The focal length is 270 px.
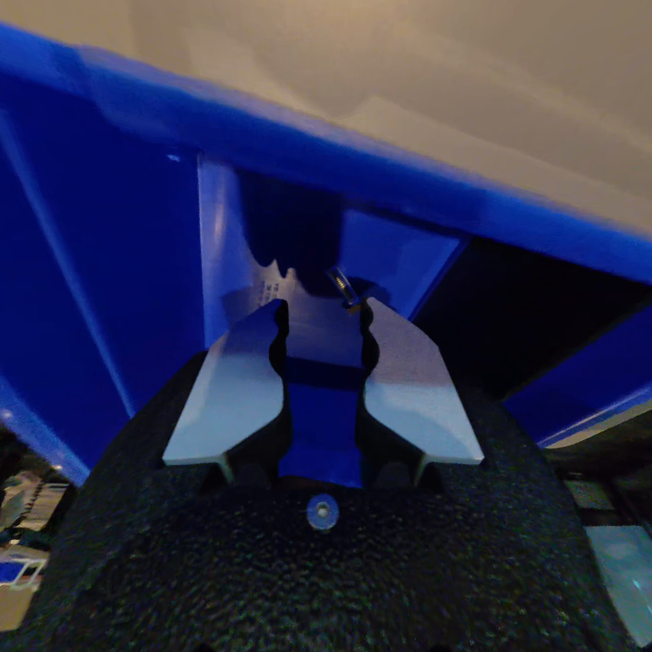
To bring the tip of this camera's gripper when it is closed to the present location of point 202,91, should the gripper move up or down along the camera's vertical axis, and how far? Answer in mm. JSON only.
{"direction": "up", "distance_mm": 22}

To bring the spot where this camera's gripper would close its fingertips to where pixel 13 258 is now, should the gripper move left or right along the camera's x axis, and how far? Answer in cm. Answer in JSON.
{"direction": "left", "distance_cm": 5.9}

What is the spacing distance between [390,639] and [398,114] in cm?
14.7

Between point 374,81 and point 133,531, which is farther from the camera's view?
point 374,81

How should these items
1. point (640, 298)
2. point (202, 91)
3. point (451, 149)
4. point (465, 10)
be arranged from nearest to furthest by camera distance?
point (202, 91), point (640, 298), point (465, 10), point (451, 149)

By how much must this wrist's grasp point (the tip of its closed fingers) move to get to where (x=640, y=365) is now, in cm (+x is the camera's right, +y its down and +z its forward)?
(19.4, 3.4, 2.4)

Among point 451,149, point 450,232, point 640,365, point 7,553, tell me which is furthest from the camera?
point 7,553

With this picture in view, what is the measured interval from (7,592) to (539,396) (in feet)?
11.537

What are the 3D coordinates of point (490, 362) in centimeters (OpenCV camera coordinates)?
(6.6, 1.5, 10.9)

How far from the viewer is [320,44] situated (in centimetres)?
9.5

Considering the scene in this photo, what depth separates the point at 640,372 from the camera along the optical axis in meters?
0.167

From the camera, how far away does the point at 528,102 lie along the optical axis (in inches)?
4.21

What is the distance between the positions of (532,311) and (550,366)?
20 mm

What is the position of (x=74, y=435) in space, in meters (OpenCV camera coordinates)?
(-0.075, 0.033, 0.082)

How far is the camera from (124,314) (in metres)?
0.090

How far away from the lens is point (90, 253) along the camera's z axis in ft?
0.229

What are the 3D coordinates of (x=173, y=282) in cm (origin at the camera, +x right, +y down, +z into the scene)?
(-6.7, -1.9, 12.0)

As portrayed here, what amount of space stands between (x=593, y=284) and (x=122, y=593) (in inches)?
4.92

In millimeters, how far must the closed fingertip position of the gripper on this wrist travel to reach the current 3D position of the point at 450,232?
75

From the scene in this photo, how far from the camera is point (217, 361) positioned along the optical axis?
0.089m

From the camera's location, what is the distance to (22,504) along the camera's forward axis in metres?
2.402

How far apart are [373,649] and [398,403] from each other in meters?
0.047

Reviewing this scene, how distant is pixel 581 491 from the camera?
8.565ft

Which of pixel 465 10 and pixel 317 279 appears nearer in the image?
pixel 465 10

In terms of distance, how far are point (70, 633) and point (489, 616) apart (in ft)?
0.191

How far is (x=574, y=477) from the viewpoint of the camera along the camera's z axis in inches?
105.03

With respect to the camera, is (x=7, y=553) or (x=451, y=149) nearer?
(x=451, y=149)
